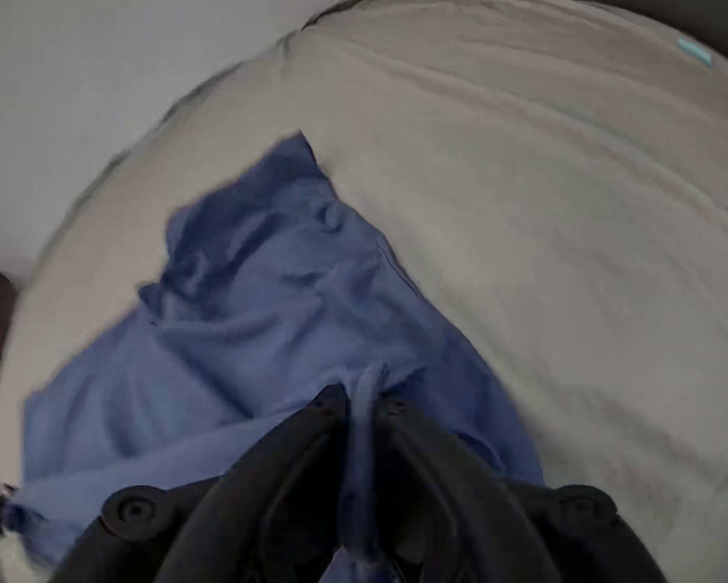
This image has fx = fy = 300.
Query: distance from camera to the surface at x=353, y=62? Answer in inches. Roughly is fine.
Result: roughly 13 in
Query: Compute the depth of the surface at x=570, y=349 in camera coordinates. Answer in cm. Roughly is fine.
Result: roughly 10 cm
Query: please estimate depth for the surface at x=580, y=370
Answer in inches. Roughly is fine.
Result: roughly 4 in
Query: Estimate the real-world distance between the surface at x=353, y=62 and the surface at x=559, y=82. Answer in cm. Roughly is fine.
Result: roughly 28 cm
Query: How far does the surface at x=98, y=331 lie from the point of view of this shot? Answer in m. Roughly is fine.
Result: roughly 0.25 m
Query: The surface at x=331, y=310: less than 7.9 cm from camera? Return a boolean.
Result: false
